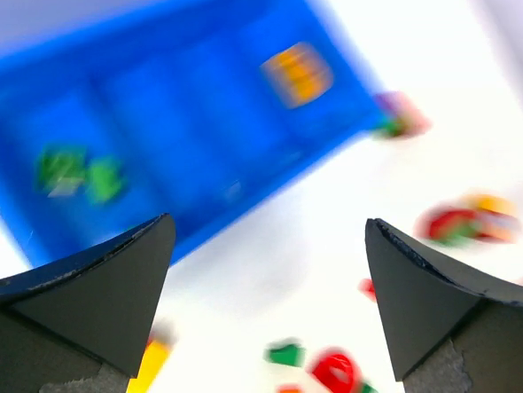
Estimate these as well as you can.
**Question:** Is the separation between the blue tray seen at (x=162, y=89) and the tool tip below 0.1 metres?
**Answer:** No.

**Question:** What's the horizontal offset of the green lego seen at (x=105, y=180) from the tool tip in this view?
**Answer:** Left by 0.165 metres.

**Question:** Would the green lego seen at (x=105, y=180) remain out ahead of the end effector after it moves 0.05 metres forward?
**Answer:** Yes.

